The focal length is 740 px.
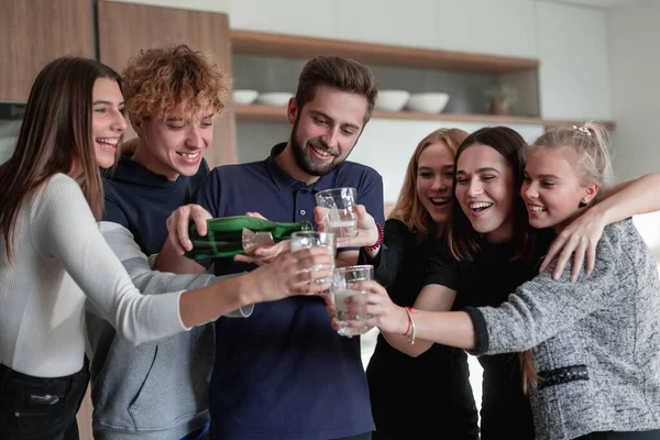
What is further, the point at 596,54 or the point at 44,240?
the point at 596,54

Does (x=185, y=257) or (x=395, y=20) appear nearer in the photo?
(x=185, y=257)

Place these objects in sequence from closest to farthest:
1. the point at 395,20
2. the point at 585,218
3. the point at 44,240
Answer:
the point at 44,240 → the point at 585,218 → the point at 395,20

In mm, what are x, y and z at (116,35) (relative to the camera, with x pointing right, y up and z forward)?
(-949, 818, 3281)

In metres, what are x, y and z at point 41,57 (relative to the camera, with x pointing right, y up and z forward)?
(-1.21, 0.68, 3.09)

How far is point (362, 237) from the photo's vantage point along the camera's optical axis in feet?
4.65

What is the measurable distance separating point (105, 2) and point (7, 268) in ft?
7.56

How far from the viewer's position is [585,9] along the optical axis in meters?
4.98

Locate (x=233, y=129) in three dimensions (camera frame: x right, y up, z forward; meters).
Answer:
(-0.47, 0.44, 3.60)

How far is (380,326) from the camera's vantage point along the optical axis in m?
1.28

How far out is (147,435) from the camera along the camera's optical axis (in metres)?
1.45

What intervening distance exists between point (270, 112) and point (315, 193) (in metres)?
2.26

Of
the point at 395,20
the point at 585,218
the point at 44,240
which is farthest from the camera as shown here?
the point at 395,20

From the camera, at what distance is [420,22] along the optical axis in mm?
4320

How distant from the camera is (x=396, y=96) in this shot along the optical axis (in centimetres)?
425

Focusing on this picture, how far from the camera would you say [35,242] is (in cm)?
122

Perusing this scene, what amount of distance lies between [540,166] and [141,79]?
0.87 metres

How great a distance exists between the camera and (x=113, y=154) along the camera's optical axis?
1.50 metres

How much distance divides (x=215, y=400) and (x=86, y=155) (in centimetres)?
54

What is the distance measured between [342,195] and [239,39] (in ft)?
8.45

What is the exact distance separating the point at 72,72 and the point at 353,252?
0.65 metres

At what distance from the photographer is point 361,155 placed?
4.14 meters

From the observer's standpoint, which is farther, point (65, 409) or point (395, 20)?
point (395, 20)
